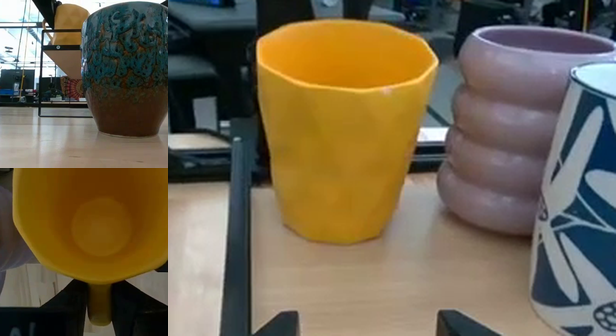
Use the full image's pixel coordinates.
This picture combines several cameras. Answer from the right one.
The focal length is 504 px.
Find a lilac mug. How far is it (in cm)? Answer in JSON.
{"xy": [514, 124], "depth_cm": 25.9}
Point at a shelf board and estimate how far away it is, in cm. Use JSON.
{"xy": [354, 310], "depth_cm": 24.1}
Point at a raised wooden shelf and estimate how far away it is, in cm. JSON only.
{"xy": [394, 326], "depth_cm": 23.3}
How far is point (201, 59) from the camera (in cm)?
95.8
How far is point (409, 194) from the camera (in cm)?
34.8
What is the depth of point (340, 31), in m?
0.279
